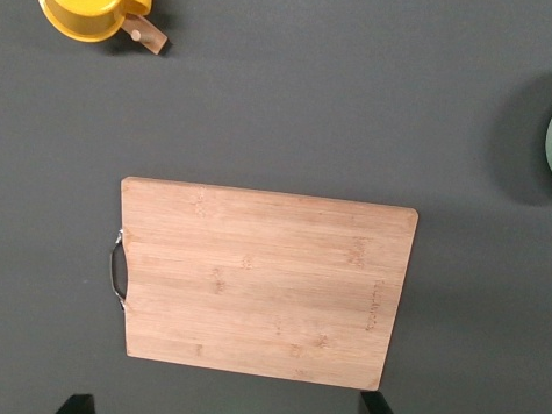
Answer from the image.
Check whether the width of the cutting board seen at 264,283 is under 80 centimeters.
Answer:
Yes.
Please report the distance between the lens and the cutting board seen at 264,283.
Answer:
Roughly 0.533 meters.
